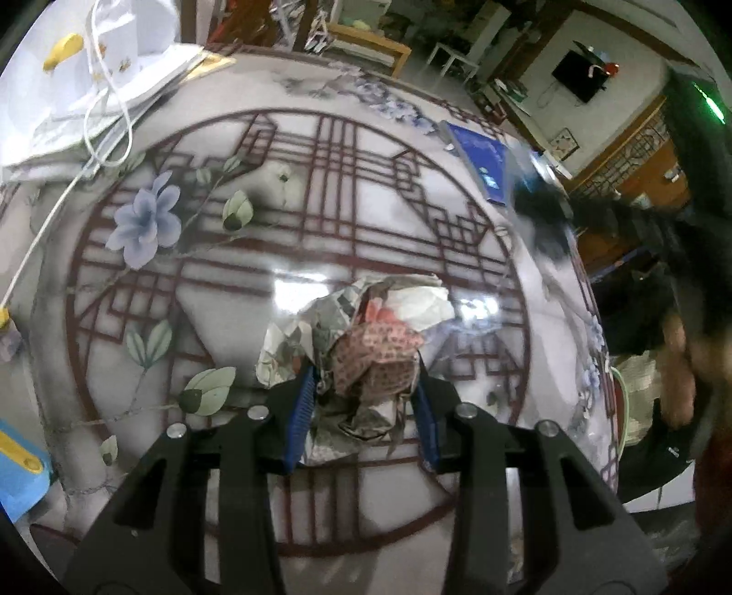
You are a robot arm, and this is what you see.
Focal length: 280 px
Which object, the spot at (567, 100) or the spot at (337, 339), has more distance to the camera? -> spot at (567, 100)
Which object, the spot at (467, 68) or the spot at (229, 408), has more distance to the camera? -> spot at (467, 68)
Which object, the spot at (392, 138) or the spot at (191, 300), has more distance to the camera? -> spot at (392, 138)
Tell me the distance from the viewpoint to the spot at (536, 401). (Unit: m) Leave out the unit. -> 0.225
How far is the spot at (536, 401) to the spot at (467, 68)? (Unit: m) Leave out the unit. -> 4.740
